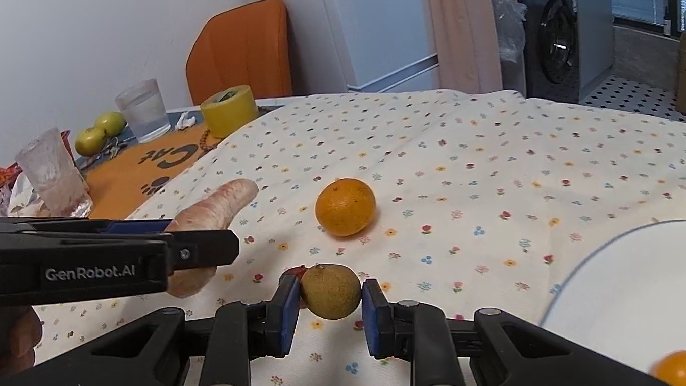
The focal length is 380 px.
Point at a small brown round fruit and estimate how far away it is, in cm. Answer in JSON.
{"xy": [329, 287], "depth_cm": 13.9}
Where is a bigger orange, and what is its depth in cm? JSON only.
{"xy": [346, 205], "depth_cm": 26.2}
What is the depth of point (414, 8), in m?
1.005
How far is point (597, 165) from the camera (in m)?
0.265
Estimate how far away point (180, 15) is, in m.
1.140
